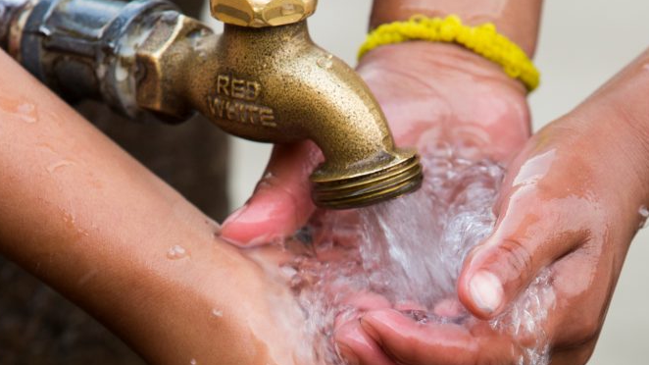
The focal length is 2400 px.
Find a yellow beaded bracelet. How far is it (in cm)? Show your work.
Location: (459, 37)
Opposite edges: (371, 31), (539, 71)
Size in the image = sqrt((539 - 371)**2 + (71 - 31)**2) = 173 px
True size ~ 5.2 cm
Depth = focal length * true size / size in the image = 2400 * 5.2 / 173 = 72.1 cm
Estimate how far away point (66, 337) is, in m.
0.764
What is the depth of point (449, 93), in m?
0.712
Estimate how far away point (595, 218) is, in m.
0.641
